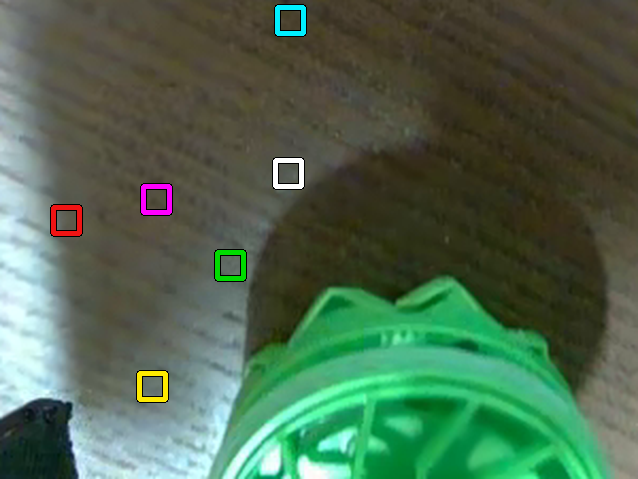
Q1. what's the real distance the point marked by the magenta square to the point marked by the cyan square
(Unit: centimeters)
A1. 3.1

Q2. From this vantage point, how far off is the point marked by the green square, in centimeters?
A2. 10.0

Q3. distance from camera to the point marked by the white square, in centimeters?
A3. 9.4

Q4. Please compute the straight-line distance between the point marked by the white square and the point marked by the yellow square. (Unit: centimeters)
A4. 4.0

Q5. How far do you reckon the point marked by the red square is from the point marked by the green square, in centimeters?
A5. 2.3

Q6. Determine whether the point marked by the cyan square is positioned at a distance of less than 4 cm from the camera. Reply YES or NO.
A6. NO

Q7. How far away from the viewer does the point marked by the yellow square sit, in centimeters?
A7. 10.9

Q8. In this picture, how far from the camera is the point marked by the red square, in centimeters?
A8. 9.9

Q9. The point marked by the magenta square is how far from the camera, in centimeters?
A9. 9.7

